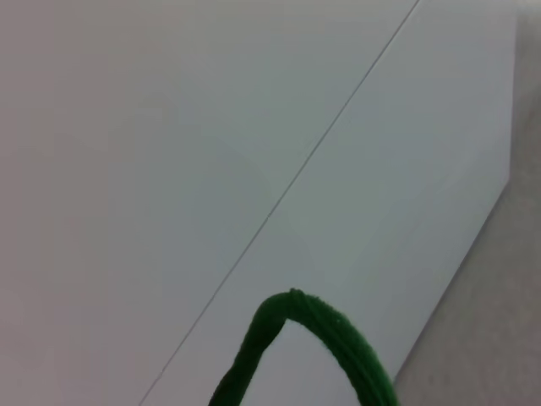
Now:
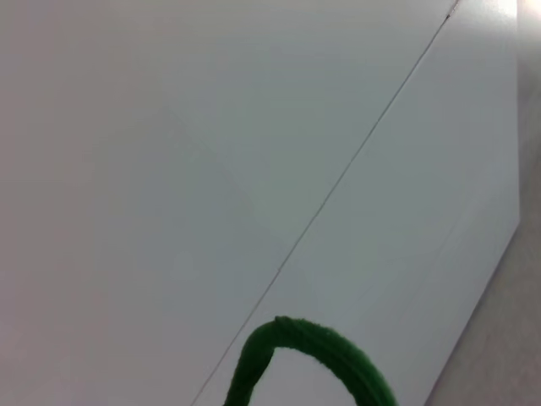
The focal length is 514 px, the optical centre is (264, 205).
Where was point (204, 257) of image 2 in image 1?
[186, 204]
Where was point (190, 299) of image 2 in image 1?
[172, 248]
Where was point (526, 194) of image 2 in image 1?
[516, 150]
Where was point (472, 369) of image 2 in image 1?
[455, 323]
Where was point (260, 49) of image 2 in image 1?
out of view
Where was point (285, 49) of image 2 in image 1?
out of view
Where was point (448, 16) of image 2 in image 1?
out of view
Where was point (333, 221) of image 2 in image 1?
[323, 171]
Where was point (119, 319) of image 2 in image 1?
[96, 267]
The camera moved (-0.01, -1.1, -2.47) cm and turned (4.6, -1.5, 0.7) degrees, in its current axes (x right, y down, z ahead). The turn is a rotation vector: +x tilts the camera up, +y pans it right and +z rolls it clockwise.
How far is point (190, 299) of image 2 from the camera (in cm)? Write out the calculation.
In image 1: (172, 248)
Lens distortion: small
Without the rotation = (172, 248) rotated by (-4.6, 1.5, -0.7) degrees = (186, 291)
Parallax in y = 291 - 299 = -8 px, too small to triangulate
Depth ≈ 43.9 cm
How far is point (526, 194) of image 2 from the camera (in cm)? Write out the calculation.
In image 1: (516, 150)
Lens distortion: small
Without the rotation = (516, 150) rotated by (-4.6, 1.5, -0.7) degrees = (531, 188)
Parallax in y = 188 - 194 = -6 px, too small to triangulate
Depth ≈ 121.6 cm
